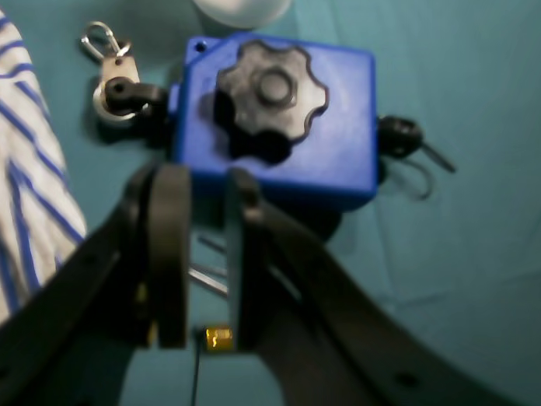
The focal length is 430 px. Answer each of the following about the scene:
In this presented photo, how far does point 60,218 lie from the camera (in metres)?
0.24

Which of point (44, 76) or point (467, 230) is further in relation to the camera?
point (467, 230)

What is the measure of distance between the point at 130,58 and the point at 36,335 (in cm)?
23.5

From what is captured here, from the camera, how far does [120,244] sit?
0.272 ft

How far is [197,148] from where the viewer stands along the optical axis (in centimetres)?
24.0

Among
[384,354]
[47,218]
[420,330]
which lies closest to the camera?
[384,354]

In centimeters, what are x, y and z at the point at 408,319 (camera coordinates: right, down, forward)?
(9.0, 7.9, 30.1)

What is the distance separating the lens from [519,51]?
1.260 ft

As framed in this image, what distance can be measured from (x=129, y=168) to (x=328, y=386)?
22.1 centimetres

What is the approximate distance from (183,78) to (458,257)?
229 millimetres

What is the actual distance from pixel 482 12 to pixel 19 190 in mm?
379

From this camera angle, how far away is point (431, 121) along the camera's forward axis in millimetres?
346

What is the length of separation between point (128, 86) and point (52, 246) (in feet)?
0.34

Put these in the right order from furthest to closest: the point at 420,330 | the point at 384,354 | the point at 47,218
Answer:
the point at 420,330
the point at 47,218
the point at 384,354

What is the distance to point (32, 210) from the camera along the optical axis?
23.2 cm

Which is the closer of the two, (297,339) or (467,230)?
(297,339)

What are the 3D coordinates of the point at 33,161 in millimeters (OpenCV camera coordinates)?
(-142, -25, 239)

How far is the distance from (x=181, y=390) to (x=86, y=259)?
0.617 feet

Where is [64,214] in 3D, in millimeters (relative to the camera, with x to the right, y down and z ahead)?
(-122, 7, 237)

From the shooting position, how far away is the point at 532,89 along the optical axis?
14.94 inches

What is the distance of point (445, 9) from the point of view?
14.64 inches

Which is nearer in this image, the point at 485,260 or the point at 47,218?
the point at 47,218

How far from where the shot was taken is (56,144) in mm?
246
